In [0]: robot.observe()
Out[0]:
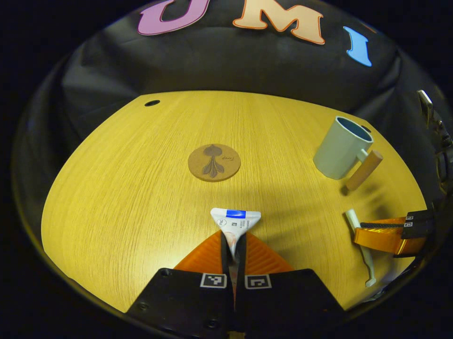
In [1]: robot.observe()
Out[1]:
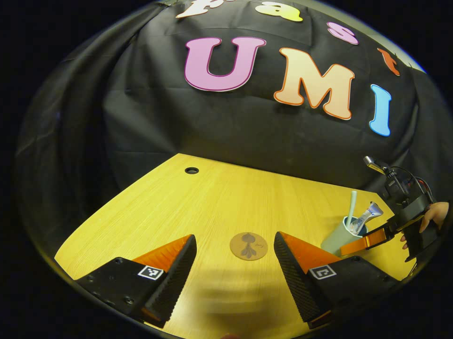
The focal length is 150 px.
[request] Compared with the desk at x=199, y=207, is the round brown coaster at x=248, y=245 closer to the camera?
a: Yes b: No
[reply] a: Yes
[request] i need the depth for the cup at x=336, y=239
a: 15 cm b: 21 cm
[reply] b: 21 cm
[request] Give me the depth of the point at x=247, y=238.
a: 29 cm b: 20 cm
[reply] a: 29 cm
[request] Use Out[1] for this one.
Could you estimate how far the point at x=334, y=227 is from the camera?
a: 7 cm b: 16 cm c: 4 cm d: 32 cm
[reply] d: 32 cm
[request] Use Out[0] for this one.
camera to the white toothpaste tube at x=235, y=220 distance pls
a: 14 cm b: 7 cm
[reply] a: 14 cm
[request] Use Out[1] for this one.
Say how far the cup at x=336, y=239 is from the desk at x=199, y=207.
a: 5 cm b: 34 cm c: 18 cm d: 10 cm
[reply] b: 34 cm
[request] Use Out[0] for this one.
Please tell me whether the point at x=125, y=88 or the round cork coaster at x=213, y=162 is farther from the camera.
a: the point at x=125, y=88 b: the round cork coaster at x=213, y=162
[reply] a: the point at x=125, y=88
